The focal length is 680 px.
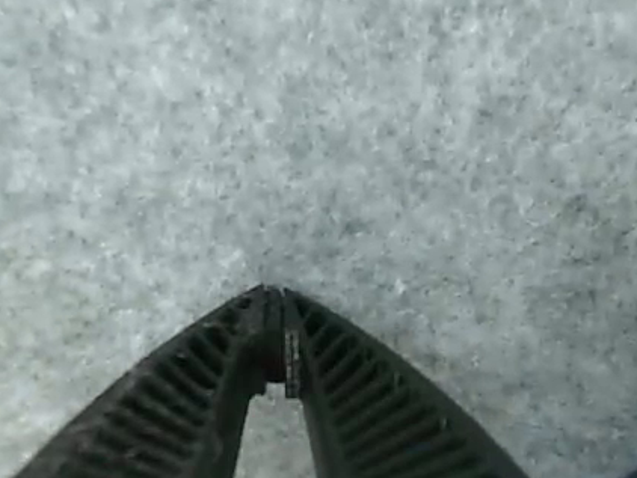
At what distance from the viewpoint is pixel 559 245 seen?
0.132 meters

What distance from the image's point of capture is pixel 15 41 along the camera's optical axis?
4.39 inches

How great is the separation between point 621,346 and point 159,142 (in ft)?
0.326

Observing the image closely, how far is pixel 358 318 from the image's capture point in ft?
0.434

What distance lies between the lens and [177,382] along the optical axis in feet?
0.342

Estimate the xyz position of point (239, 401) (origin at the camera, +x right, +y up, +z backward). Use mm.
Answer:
(-13, -26, -110)

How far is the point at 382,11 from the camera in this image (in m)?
0.116

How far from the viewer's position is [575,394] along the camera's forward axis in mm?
142

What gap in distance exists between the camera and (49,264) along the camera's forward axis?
0.123 m

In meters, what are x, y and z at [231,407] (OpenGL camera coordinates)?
(-0.013, -0.026, -0.106)

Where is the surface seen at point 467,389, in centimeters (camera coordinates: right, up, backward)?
(3.0, -3.0, -13.9)

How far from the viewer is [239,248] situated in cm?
12.6

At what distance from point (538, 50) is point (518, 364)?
0.202ft

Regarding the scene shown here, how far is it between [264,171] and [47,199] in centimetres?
3.8

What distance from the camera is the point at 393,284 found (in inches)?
5.16

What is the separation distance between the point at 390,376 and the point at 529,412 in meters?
0.051

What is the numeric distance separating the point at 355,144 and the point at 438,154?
1.6 centimetres

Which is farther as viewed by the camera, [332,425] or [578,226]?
[578,226]
